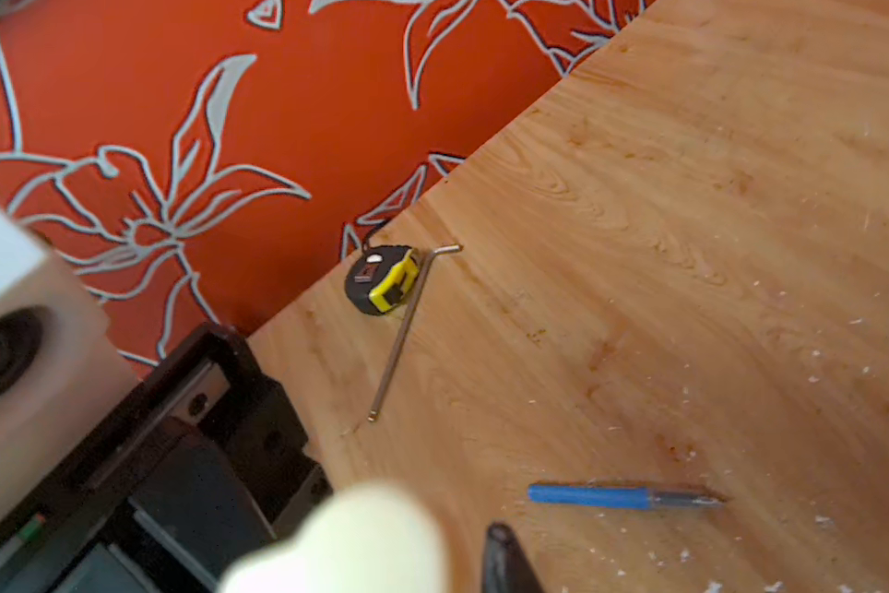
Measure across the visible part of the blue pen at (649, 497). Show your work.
True span ≈ 11.9 cm
Opposite edges: (528, 494), (725, 500)
Apparent span = sqrt((725 - 528)^2 + (500 - 494)^2) = 197 px
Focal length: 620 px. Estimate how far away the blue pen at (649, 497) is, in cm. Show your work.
Depth = focal length * true span / apparent span = 620 * 11.9 / 197 = 37.5 cm
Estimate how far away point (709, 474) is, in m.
0.377
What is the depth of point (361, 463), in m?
0.518
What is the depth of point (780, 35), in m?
0.612
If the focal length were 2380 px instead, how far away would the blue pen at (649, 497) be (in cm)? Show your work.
Depth = focal length * true span / apparent span = 2380 * 11.9 / 197 = 143.8 cm
